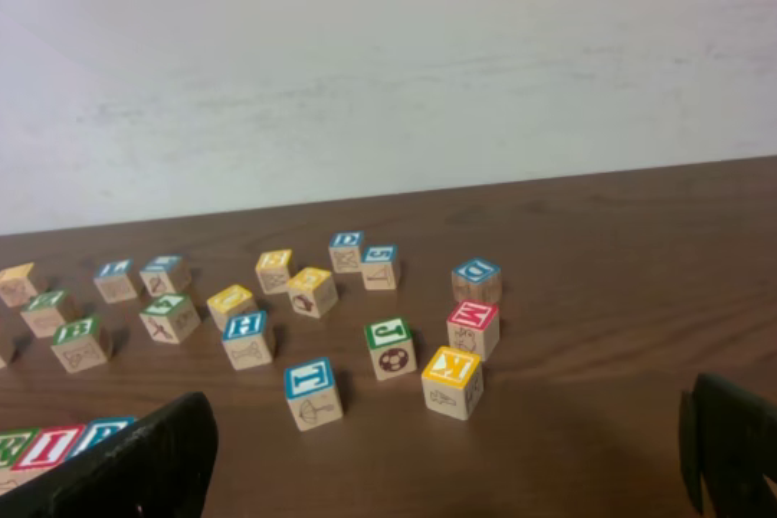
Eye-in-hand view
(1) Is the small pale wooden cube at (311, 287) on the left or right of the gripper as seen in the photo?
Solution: left
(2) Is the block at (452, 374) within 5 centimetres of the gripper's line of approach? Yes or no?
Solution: no
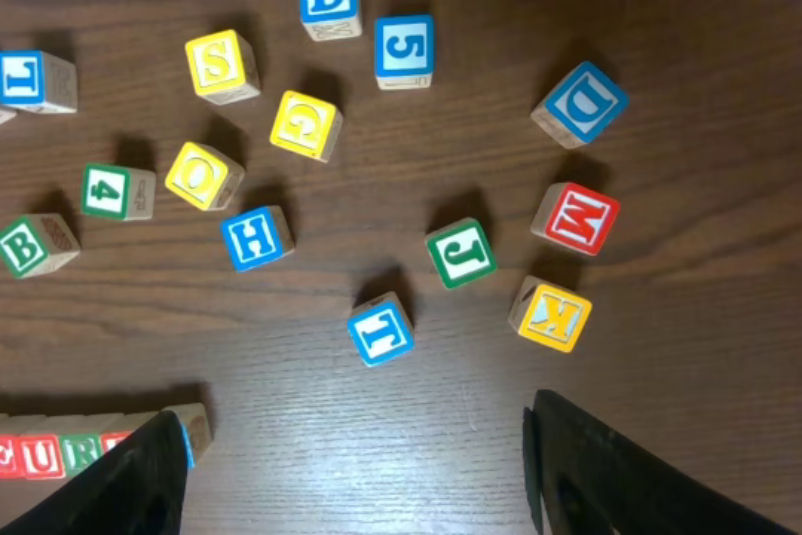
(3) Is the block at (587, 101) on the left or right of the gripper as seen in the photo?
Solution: right
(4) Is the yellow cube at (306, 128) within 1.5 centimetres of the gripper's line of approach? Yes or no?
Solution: no
